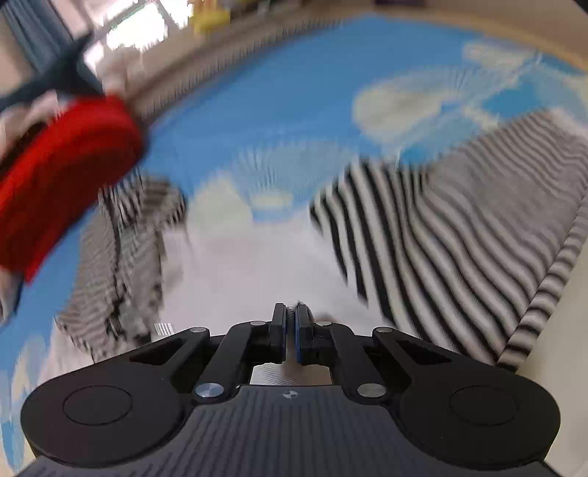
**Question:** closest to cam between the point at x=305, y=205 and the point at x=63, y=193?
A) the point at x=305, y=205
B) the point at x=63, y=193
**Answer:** A)

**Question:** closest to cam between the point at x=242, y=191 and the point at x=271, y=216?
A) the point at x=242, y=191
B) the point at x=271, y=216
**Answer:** B)

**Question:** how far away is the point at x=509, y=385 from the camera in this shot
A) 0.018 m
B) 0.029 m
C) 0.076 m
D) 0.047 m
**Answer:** D)

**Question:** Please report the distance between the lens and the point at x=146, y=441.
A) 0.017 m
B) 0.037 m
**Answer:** B)

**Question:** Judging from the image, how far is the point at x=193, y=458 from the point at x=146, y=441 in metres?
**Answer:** 0.010 m

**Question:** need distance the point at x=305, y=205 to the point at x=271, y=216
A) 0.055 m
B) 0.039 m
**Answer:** B)

